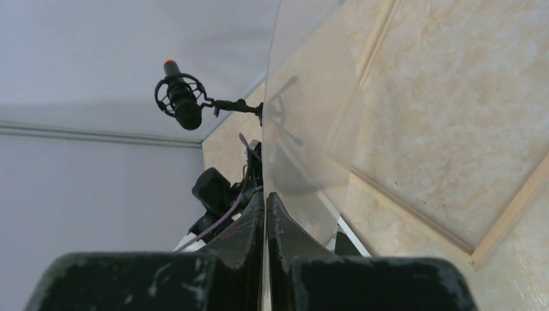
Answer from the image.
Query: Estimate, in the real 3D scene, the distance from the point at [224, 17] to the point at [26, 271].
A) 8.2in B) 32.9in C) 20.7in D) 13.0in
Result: B
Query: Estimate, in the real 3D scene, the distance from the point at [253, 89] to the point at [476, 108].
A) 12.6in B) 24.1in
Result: B
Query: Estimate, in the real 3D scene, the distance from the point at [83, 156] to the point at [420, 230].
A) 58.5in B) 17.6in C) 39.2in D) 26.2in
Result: C
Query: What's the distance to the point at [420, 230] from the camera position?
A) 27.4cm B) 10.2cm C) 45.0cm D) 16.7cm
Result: C
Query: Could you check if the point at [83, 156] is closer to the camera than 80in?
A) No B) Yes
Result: B
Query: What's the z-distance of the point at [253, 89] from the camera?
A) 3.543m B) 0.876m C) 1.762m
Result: B
